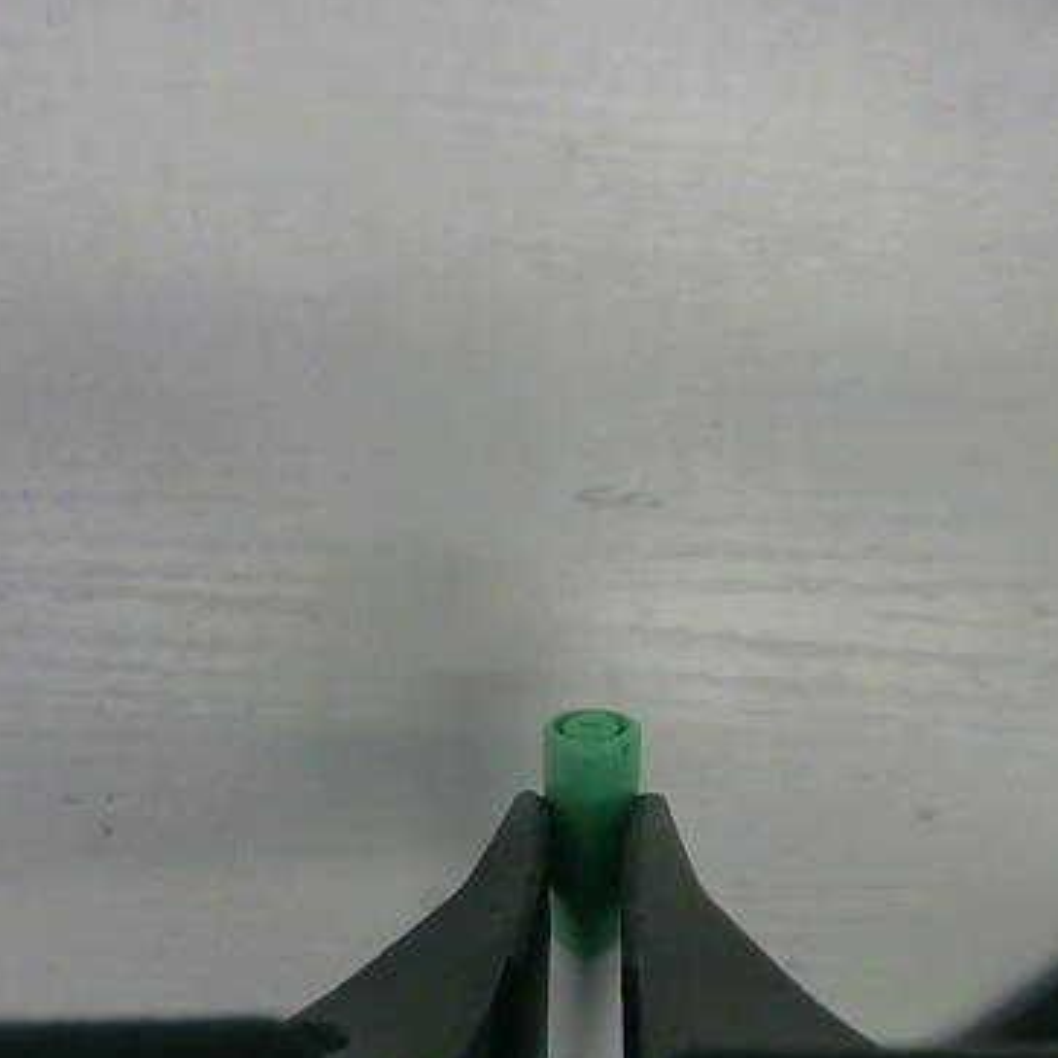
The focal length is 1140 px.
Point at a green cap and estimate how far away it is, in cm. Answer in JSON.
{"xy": [593, 747], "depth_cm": 13.7}
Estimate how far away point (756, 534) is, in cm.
17.8
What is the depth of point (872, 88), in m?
0.160
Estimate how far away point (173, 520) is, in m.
0.163
